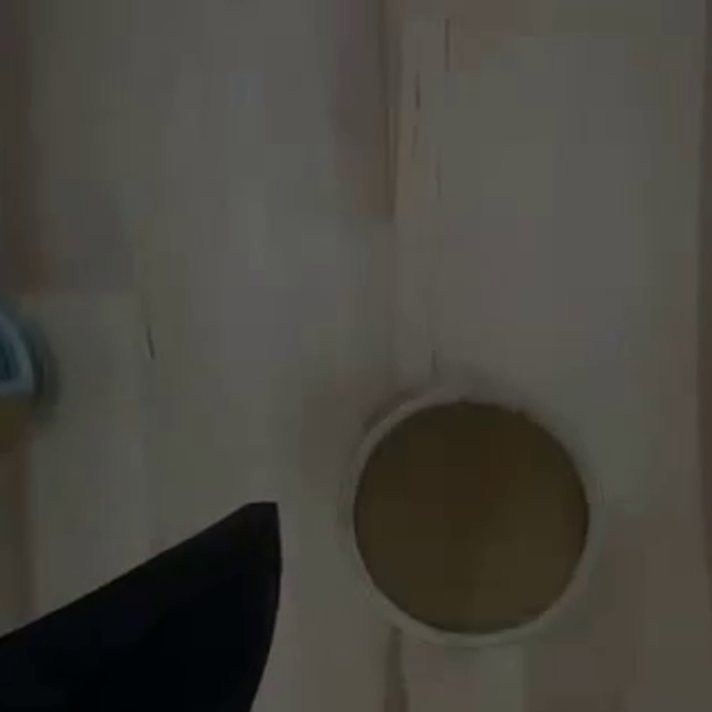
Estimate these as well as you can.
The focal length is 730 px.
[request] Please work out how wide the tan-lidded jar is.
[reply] My estimate is 5.2 centimetres.
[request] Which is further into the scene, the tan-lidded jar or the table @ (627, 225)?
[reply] I'd go with the table.
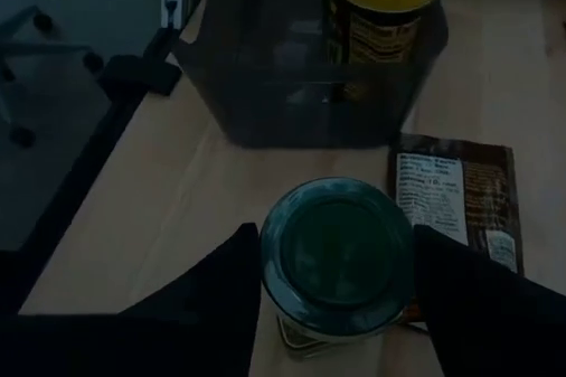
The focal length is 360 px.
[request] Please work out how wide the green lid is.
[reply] My estimate is 4.3 centimetres.
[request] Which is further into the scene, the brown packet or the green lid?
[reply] I'd go with the brown packet.
